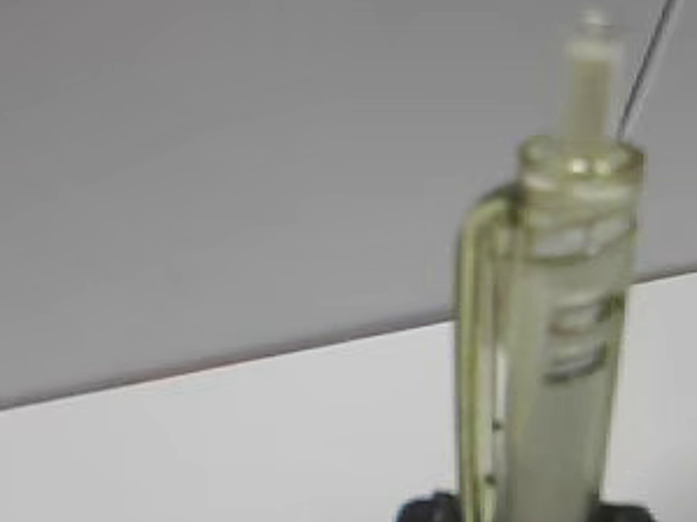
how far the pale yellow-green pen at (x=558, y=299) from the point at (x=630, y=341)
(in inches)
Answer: Best guess: 11.7 inches.
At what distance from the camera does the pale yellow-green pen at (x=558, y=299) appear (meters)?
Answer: The camera is 0.096 meters from the pale yellow-green pen at (x=558, y=299).
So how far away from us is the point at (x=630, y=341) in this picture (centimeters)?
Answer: 38.3 centimeters or so.
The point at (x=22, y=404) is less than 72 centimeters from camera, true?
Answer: yes
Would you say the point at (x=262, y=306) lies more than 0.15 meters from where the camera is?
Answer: yes
